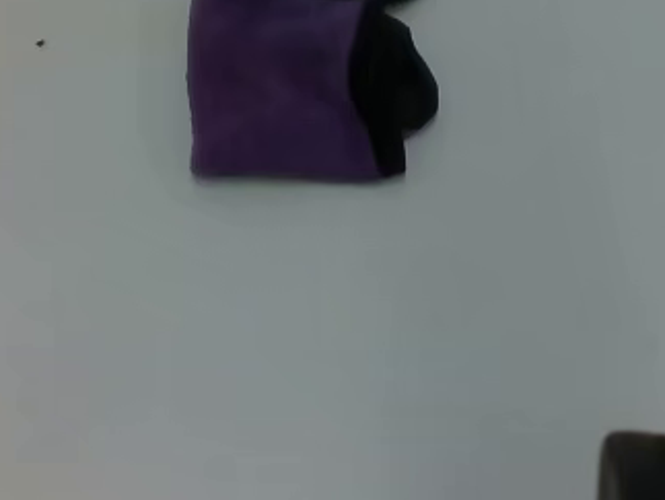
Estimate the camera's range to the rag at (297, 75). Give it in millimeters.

566 mm

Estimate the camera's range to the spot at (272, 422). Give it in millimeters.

502 mm

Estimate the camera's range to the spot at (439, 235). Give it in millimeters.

544 mm

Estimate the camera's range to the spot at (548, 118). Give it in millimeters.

576 mm

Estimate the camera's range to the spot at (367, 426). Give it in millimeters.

502 mm

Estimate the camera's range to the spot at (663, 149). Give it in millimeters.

568 mm

